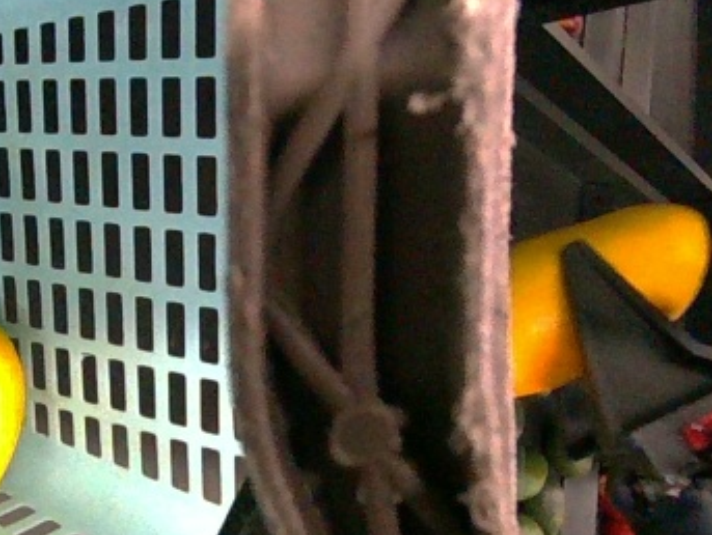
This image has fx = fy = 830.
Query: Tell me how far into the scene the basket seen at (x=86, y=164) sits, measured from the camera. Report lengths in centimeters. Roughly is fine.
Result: 29
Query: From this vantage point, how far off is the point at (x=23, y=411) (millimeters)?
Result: 320
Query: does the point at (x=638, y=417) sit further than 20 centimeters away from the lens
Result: yep
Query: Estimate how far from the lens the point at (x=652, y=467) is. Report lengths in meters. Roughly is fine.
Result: 0.27
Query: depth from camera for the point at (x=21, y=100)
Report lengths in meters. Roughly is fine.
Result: 0.30
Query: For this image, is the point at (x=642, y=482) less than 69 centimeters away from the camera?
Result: yep
